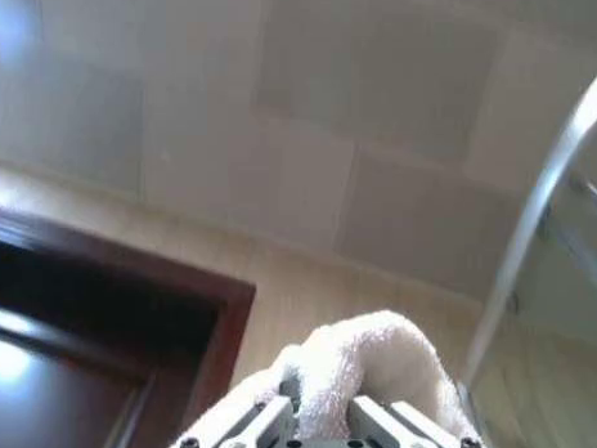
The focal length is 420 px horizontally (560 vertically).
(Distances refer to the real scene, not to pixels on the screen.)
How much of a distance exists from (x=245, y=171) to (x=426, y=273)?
0.587 metres

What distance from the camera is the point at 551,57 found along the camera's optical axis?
1.046 meters

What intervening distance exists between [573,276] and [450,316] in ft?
1.655

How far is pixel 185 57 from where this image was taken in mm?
1136

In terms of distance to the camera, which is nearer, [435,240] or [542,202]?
[542,202]

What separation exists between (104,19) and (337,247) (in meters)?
0.797

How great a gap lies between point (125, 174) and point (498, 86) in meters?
1.058

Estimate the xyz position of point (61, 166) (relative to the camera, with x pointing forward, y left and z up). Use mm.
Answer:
(1273, 729, 131)

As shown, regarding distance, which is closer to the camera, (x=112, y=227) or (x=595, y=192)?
(x=595, y=192)

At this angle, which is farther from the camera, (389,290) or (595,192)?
(389,290)

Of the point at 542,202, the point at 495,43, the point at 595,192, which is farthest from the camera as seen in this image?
the point at 495,43

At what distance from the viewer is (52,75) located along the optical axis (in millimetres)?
1187

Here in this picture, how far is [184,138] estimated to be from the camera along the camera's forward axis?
120.6 cm

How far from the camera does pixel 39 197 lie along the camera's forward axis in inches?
46.84

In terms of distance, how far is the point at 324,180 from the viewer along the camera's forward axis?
3.943 feet

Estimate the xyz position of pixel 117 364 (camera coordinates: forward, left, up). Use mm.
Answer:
(978, 434, -253)

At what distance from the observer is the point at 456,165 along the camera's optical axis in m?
1.150

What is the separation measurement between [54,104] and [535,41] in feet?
4.272

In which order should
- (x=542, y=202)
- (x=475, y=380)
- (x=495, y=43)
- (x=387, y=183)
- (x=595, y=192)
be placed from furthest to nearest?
(x=387, y=183)
(x=495, y=43)
(x=475, y=380)
(x=542, y=202)
(x=595, y=192)

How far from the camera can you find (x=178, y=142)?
1212mm

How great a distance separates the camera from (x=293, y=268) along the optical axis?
1.215 metres

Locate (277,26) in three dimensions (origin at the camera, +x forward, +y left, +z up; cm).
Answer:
(108.9, 5.5, 37.8)

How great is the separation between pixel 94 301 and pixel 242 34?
0.640m
